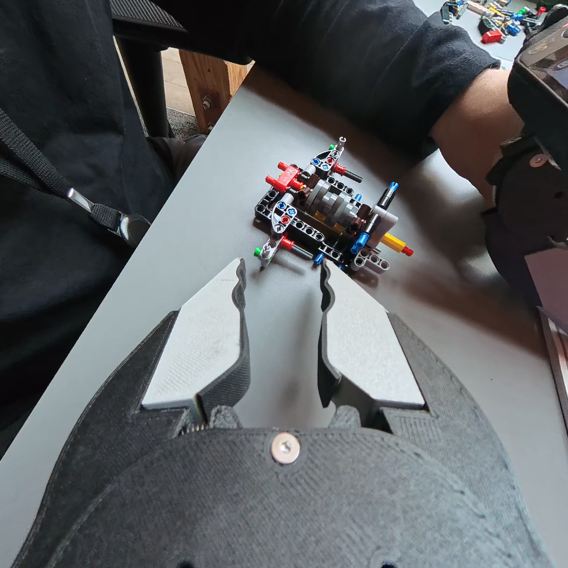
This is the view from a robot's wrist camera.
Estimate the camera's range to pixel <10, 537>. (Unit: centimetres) Looks like 11.3 cm.
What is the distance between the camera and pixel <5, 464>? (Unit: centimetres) 12.2 cm or so.
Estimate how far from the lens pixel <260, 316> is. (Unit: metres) Estimated at 0.160 m.
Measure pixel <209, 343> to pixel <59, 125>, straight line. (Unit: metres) It comes to 0.200 m.
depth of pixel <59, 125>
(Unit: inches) Close to 6.4 in.
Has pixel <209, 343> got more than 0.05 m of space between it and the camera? Yes
